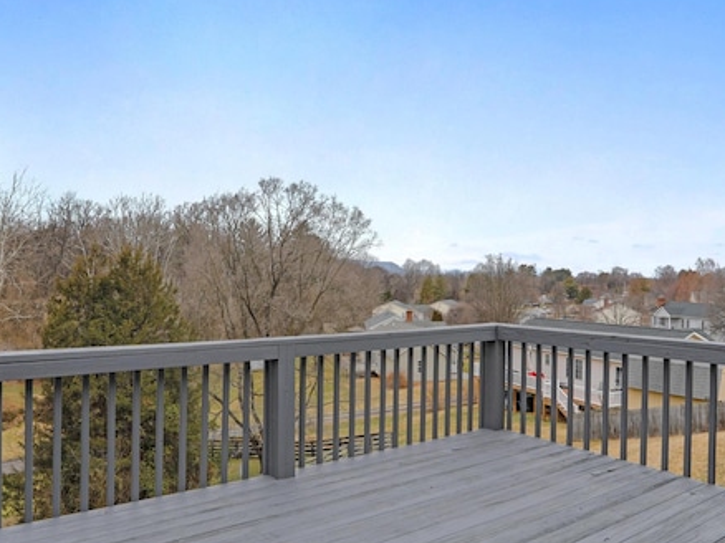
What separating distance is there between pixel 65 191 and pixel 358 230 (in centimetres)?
742

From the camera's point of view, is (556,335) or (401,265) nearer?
(556,335)

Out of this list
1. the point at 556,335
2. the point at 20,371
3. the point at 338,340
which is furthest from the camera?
the point at 556,335

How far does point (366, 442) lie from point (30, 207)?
12403 mm

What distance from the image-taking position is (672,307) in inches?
359

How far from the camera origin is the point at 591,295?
323 inches

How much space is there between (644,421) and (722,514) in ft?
2.33

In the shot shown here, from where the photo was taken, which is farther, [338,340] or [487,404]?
[487,404]

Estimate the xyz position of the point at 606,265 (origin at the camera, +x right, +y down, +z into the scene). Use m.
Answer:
(3.77, -0.09, 9.08)

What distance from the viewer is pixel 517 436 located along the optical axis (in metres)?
3.91

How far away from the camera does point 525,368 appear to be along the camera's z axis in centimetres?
399

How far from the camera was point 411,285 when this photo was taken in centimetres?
1366

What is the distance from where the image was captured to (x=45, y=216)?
13.1m

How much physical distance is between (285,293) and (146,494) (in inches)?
238

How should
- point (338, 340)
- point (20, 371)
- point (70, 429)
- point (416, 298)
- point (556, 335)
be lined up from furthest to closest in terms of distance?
point (416, 298) > point (70, 429) > point (556, 335) > point (338, 340) > point (20, 371)

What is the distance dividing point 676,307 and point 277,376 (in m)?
8.15

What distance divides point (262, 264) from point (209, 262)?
1.35m

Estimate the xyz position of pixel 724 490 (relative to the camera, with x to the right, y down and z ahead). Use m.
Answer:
(1.81, 1.11, 2.97)

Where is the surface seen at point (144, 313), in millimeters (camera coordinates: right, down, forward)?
(-4049, 783, 10180)

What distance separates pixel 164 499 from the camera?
103 inches

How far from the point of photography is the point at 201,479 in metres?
2.83

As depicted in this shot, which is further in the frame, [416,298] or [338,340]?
[416,298]

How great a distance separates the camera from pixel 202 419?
2812mm
